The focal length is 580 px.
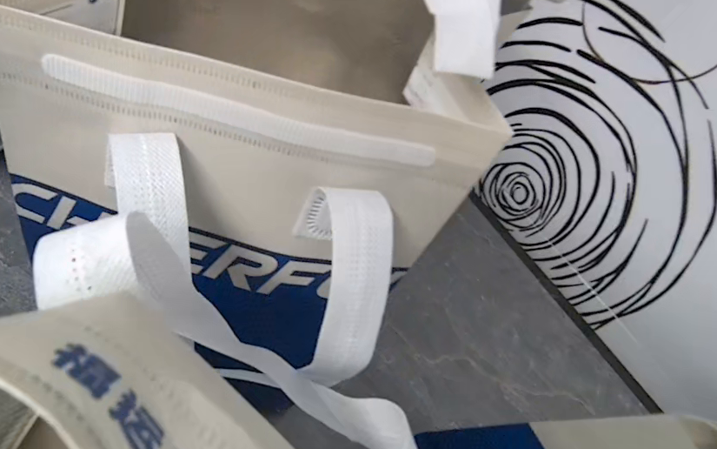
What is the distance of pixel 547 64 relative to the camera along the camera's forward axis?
610mm

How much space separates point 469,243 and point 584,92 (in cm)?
15.5

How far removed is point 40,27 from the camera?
0.189 m

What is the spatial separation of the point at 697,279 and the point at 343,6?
16.61 inches

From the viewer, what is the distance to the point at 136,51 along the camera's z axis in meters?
0.198

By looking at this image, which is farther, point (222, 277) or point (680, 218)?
point (680, 218)

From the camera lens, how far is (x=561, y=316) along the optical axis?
60.3 cm

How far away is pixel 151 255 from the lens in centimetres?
19.4

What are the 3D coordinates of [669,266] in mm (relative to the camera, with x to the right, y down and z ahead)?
(264, 40, 585)

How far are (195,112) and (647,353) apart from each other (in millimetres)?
538

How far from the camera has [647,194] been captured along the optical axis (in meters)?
0.583

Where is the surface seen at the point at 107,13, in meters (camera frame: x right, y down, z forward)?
(-0.100, -0.077, 0.225)

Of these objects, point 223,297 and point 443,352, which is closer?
point 223,297

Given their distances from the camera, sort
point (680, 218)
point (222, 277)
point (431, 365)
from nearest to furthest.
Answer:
point (222, 277) → point (431, 365) → point (680, 218)

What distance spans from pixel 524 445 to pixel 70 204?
231 millimetres

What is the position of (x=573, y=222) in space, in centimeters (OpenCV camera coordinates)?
(19.9, 0.3, 63.2)

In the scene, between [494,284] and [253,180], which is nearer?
[253,180]

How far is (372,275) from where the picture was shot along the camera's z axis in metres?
0.231

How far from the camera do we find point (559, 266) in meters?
0.651

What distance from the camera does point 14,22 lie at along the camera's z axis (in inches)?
7.38

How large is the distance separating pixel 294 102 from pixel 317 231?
2.53 inches

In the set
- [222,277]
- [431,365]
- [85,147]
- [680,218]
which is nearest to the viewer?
[85,147]

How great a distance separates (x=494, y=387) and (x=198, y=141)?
38.2 centimetres
